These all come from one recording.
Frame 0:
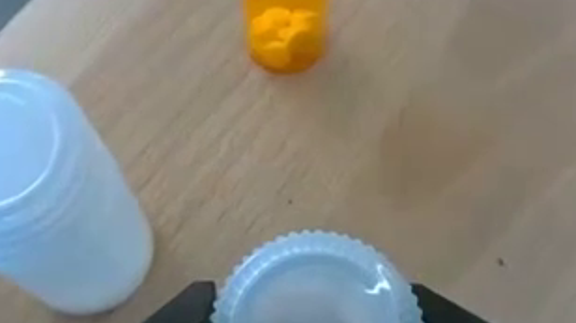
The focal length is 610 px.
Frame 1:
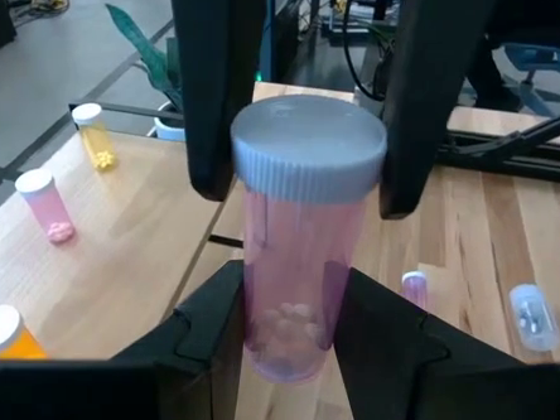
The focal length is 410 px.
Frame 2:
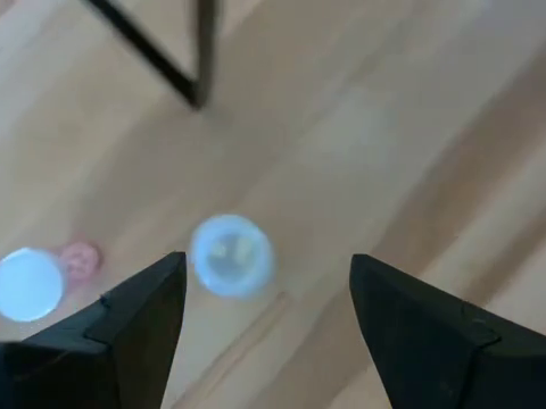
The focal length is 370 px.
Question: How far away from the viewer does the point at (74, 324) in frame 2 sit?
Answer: approx. 0.061 m

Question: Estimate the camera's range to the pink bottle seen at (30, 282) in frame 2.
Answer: approx. 0.129 m

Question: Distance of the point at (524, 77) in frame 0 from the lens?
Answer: approx. 0.177 m

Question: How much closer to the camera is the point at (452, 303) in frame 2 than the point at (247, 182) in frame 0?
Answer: 0.085 m

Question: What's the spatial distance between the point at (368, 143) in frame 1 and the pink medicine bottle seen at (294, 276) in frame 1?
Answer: approx. 0.029 m

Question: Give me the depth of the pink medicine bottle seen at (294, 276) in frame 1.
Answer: approx. 0.081 m

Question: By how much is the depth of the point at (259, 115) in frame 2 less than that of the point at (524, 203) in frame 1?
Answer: 0.372 m

